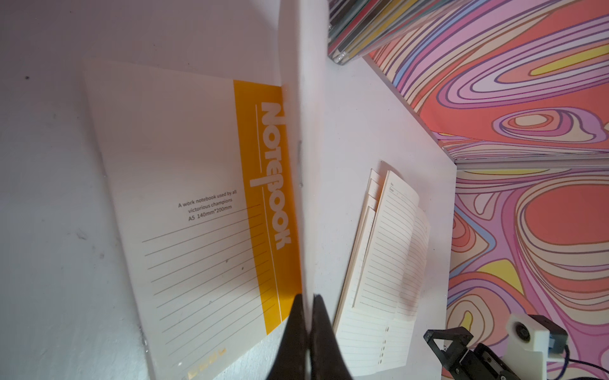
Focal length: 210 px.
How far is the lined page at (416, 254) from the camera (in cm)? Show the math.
Real size ≈ 22.1 cm
Edge pixels: (404, 319), (425, 215)
Apparent size = √((425 − 404)² + (319 − 215)²) = 106 px
Depth = focal length × real size ÷ apparent size = 210 × 22.1 ÷ 106 = 43.8 cm
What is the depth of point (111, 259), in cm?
12.6
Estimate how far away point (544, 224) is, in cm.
62.4
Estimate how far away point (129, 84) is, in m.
0.129
